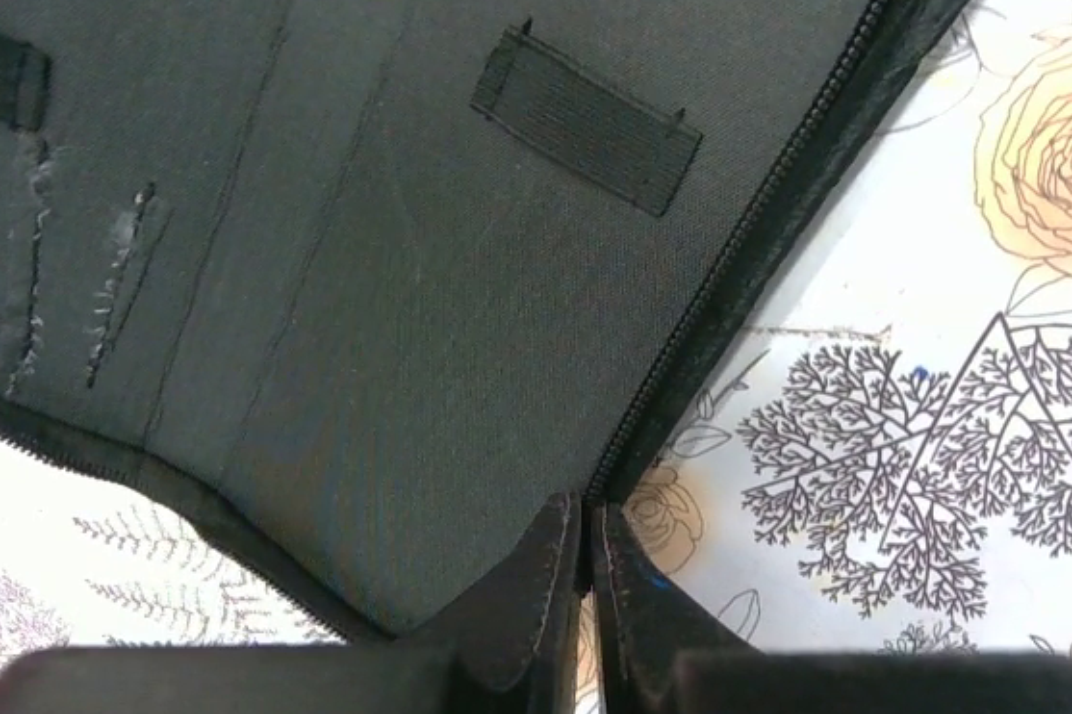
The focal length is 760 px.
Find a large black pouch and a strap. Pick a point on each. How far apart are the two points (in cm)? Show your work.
Large black pouch: pixel (385, 245), depth ≈ 15.6 cm
Strap: pixel (630, 147), depth ≈ 13.8 cm
Offset across the image ≈ 5.2 cm
Depth offset = 15.6 - 13.8 = 1.8 cm
Straight-line distance = sqrt(offset across the image^2 + depth offset^2) = sqrt(5.2^2 + 1.8^2) = 5.5 cm
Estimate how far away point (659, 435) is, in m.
0.15
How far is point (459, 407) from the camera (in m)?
0.16
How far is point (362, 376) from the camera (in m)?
0.17
